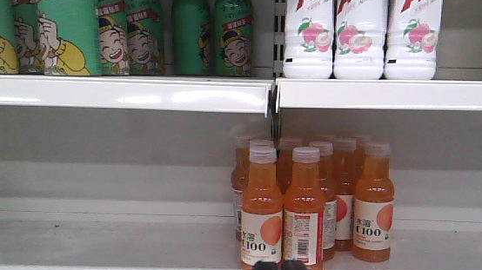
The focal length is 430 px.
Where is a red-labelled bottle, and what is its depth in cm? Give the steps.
Pixel: (327, 181)
Edges: (321, 141), (334, 256)
Size in pixels = √((334 - 321)² + (256 - 141)²) = 116 px
Actual size ≈ 19.6 cm
Distance from the camera = focal length · actual size / size in pixels = 430 · 19.6 / 116 = 72.7 cm
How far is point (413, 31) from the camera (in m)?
0.519
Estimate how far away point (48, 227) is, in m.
0.836
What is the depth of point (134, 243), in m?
0.768
